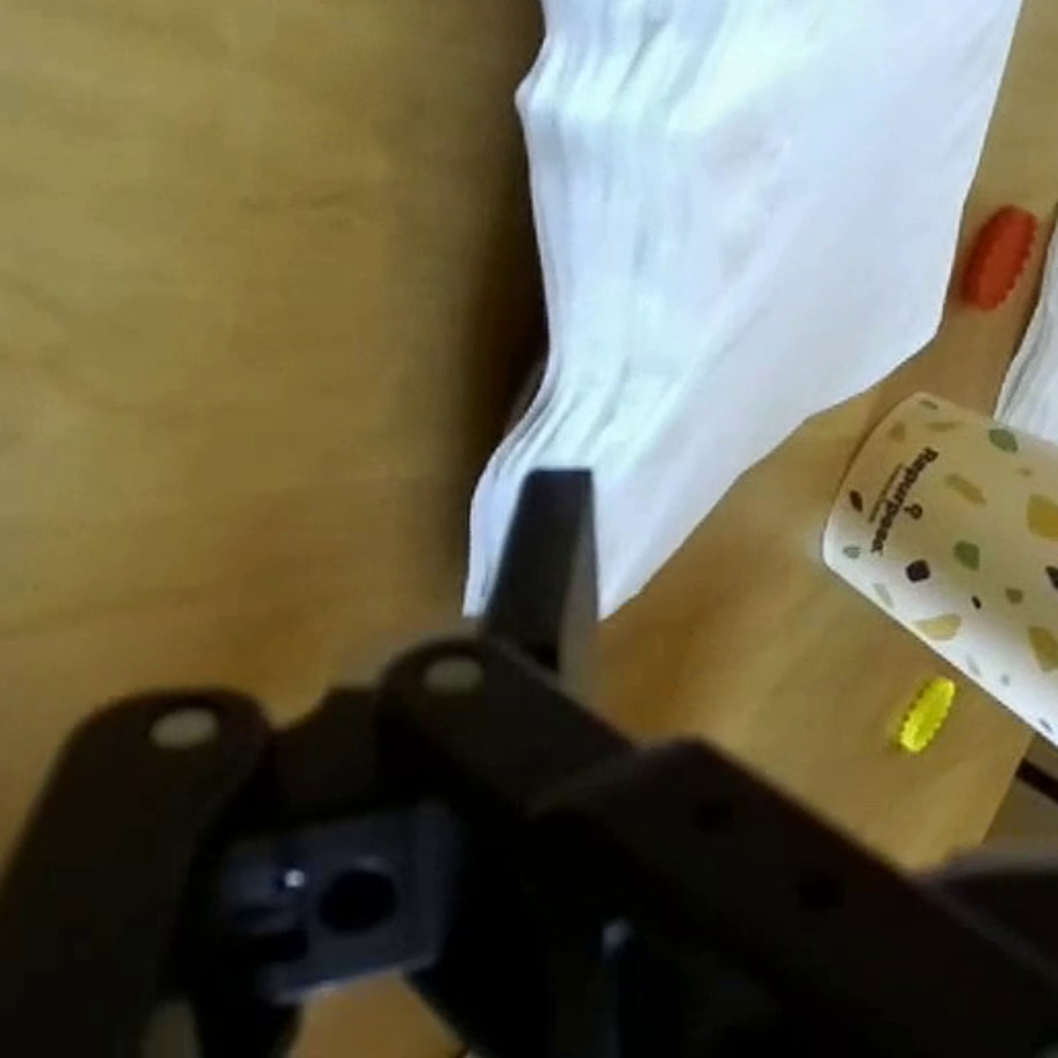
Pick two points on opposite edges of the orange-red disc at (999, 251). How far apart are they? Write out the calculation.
Actual span ≈ 3.2 cm
Edges: (972, 308), (1021, 208)
Apparent span = sqrt((1021 - 972)^2 + (308 - 208)^2) = 111 px
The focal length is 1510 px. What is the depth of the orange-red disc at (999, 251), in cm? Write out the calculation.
Depth = focal length * actual span / apparent span = 1510 * 3.2 / 111 = 43.5 cm
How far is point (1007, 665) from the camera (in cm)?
39.6
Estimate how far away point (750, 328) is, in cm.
26.6
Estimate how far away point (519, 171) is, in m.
0.237
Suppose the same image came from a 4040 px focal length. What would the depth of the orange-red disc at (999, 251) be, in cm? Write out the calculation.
Depth = focal length * actual span / apparent span = 4040 * 3.2 / 111 = 116.5 cm
